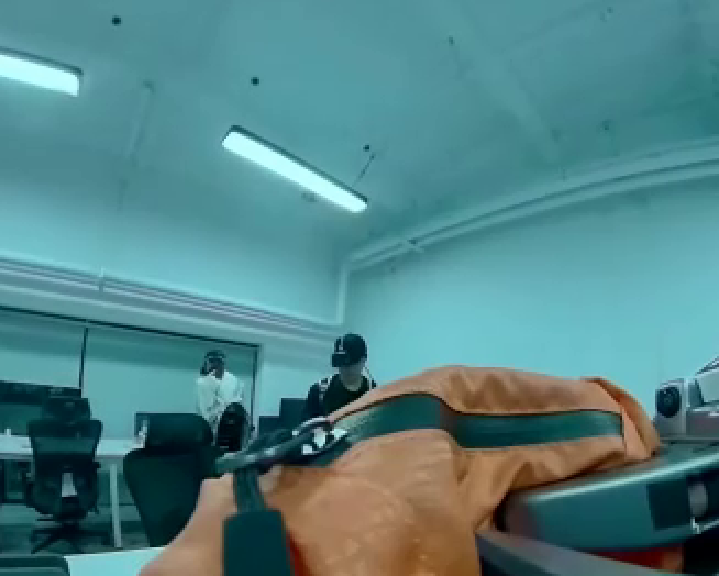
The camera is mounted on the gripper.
- How far away from the viewer does the spot at (238, 91) sit?
A) 253 cm
B) 450 cm
- A)
- Tell me the distance between the camera and the spot at (443, 280).
A) 565 cm
B) 320 cm
- B)
- how far away is the spot at (344, 172) from the camera in this shot
A) 334 cm
B) 191 cm
- A)
